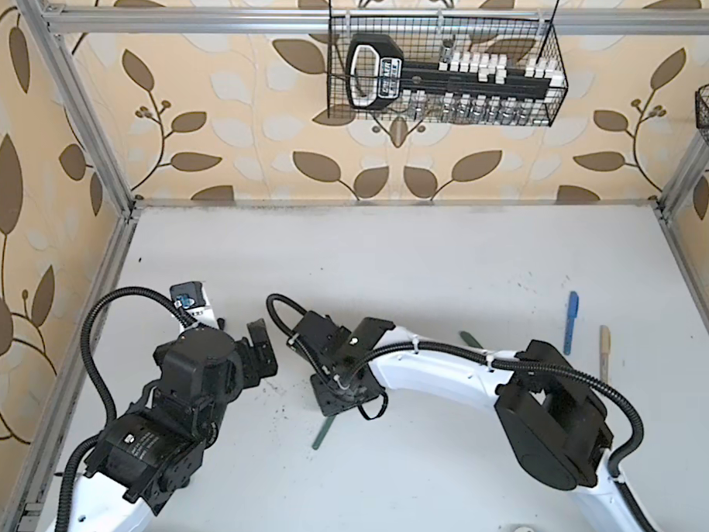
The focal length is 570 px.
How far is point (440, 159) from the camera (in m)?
1.174
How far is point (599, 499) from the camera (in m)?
0.574
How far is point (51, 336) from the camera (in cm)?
97.9
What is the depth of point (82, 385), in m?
0.984
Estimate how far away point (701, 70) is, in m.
1.011
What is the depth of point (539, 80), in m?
0.839
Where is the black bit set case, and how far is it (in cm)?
(456, 86), 84.6 cm
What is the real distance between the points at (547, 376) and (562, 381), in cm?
1.9
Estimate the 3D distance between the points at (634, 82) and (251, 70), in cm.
69.3
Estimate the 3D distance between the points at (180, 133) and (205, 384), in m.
0.706
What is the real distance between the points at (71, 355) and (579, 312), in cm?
94.0
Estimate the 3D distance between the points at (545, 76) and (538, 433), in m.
0.538
